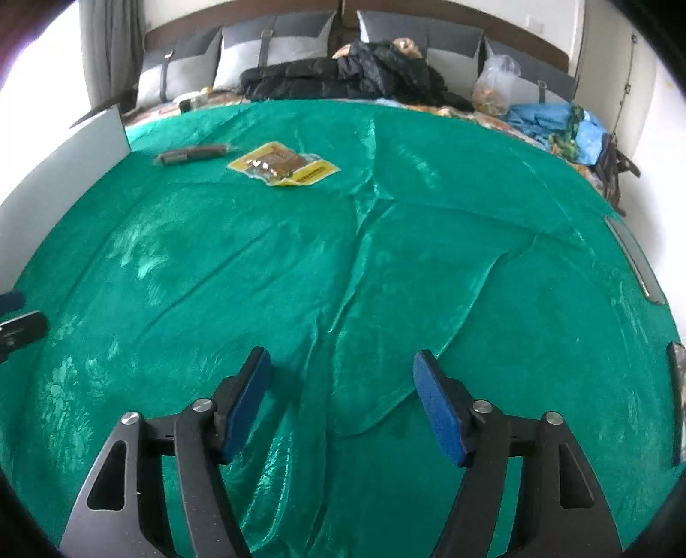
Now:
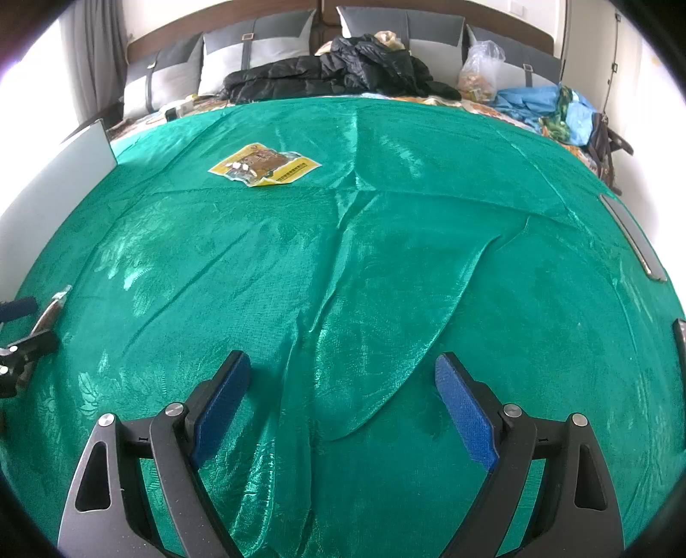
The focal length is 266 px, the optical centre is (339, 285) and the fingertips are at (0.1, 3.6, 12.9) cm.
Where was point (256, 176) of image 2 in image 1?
[276, 176]
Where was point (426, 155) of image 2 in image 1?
[441, 168]
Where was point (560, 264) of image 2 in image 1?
[562, 282]
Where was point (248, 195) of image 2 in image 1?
[268, 194]
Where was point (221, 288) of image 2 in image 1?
[241, 284]
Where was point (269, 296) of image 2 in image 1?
[289, 295]
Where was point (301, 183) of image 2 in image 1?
[320, 187]
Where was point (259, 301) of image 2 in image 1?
[278, 299]
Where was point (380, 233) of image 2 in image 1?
[398, 242]
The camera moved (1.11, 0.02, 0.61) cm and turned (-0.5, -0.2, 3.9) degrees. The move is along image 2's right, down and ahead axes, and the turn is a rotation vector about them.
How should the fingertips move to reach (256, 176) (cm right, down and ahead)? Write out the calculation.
In image 1: (276, 176)
Lens distortion: too large to triangulate
Depth ~ 21.8 cm
Right of the camera ~ -7.5 cm
Down from the camera ~ -9.8 cm
Offset = (right, down, depth) - fingertips = (-7.5, -9.8, 21.8) - (0.1, 3.6, 12.9) = (-7.6, -13.4, 8.9) cm
Between the fingers? no
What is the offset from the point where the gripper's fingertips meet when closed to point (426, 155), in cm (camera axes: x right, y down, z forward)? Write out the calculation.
In image 1: (441, 168)
Lens distortion: too large to triangulate
Depth ~ 24.7 cm
Right of the camera ~ 9.2 cm
Down from the camera ~ -13.7 cm
Offset = (right, down, depth) - fingertips = (9.2, -13.7, 24.7) - (0.1, 3.6, 12.9) = (9.1, -17.3, 11.8) cm
Between the fingers? no
